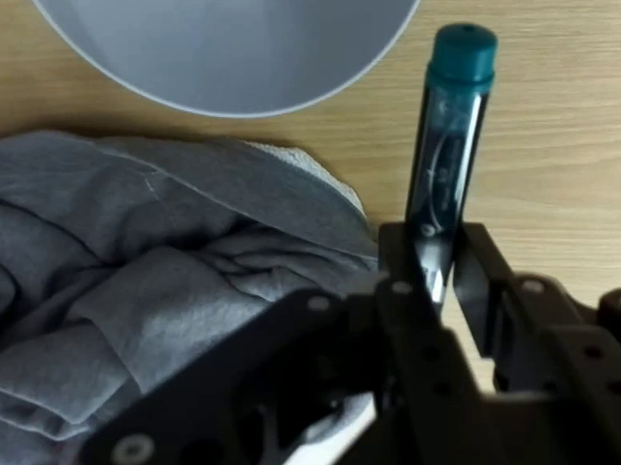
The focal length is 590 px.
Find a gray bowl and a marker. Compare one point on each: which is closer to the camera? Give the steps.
Gray bowl: at (248, 29), depth ≈ 28.7 cm
Marker: at (448, 156), depth ≈ 14.3 cm
Compare the depths: 14.3 < 28.7
Closer: marker
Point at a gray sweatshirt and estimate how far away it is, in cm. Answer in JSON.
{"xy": [128, 269], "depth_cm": 37.2}
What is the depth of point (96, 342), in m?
0.350
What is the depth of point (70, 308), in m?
0.367
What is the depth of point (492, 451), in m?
0.074
